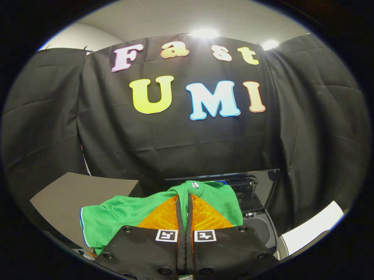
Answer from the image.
Which sits further from the lens, the washing machine at pixel (260, 229) or the spot at (135, 149)?
The spot at (135, 149)
Can you tell how far the spot at (177, 217) is from the camera? [centimeters]
About 8.5 centimeters
Does the spot at (108, 81) fall at a range of less than 32 centimeters from the camera?
No
